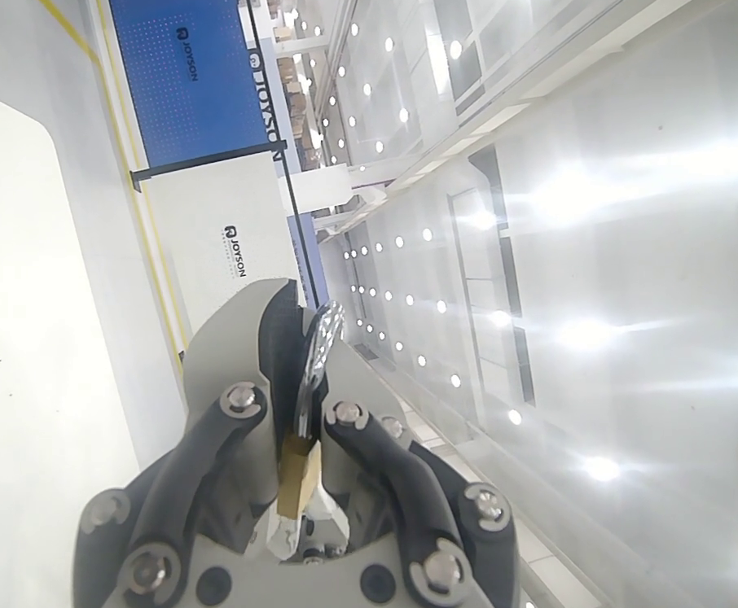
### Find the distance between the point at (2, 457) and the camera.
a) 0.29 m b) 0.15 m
a

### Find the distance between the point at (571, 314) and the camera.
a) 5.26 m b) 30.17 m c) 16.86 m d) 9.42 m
a

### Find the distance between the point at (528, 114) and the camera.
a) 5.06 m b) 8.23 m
a

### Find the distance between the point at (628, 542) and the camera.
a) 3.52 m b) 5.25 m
b

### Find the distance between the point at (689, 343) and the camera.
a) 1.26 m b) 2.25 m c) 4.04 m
c

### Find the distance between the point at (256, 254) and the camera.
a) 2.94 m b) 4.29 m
a

